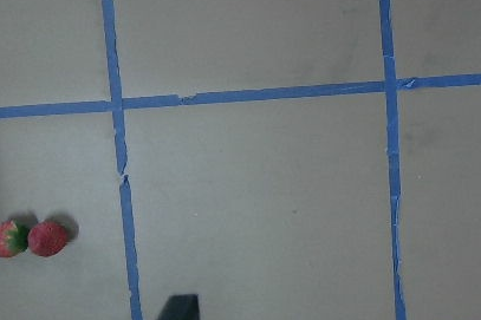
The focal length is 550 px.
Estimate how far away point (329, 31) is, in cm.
48.6
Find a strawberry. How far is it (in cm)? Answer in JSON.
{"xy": [8, 234], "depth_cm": 47.1}
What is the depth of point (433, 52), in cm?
48.9
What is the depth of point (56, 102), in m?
0.486
